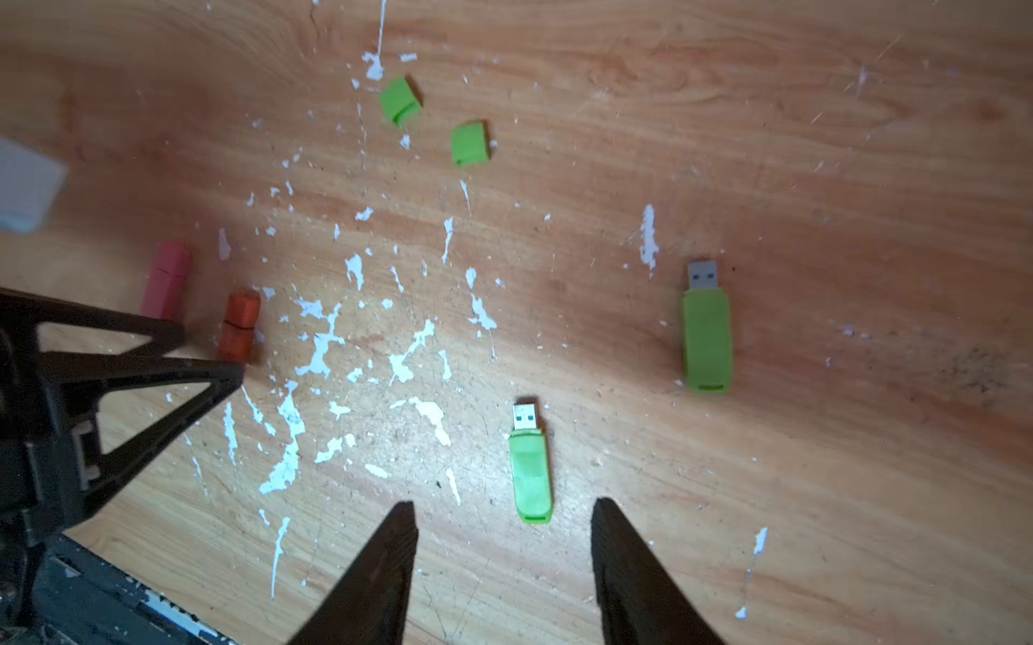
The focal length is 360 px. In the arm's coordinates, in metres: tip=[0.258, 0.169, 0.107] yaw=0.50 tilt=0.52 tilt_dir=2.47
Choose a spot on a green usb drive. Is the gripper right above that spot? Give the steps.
Green usb drive: at (705, 301)
Going straight down, the gripper lands at: (548, 422)
Gap right in the picture ~ 0.071 m
Gap up in the picture ~ 0.058 m
Picture right, in the arm's axes = (cos(yaw), sin(yaw)) = (cos(0.50), sin(0.50)) = (0.878, 0.479)
Picture up, in the arm's axes = (-sin(yaw), cos(yaw)) = (-0.479, 0.878)
Move = gap right * picture right + gap up * picture up = 0.071 * (0.878, 0.479) + 0.058 * (-0.479, 0.878) = (0.035, 0.085) m
New position = tip + move = (0.258, 0.169) + (0.035, 0.085) = (0.293, 0.254) m
Distance to move = sqrt(0.035**2 + 0.085**2) = 0.092 m
Lined up (within 0.02 m)? 0.092 >= 0.02, so no
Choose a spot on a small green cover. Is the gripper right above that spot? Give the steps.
Small green cover: at (400, 104)
Going straight down, the gripper lands at: (548, 422)
Gap right in the picture ~ -0.080 m
Gap up in the picture ~ 0.159 m
Picture right, in the arm's axes = (cos(yaw), sin(yaw)) = (cos(0.50), sin(0.50)) = (0.878, 0.479)
Picture up, in the arm's axes = (-sin(yaw), cos(yaw)) = (-0.479, 0.878)
Move = gap right * picture right + gap up * picture up = -0.080 * (0.878, 0.479) + 0.159 * (-0.479, 0.878) = (-0.146, 0.101) m
New position = tip + move = (0.258, 0.169) + (-0.146, 0.101) = (0.112, 0.270) m
Distance to move = sqrt((-0.146)**2 + 0.101**2) = 0.178 m
Lined up (within 0.02 m)? 0.178 >= 0.02, so no
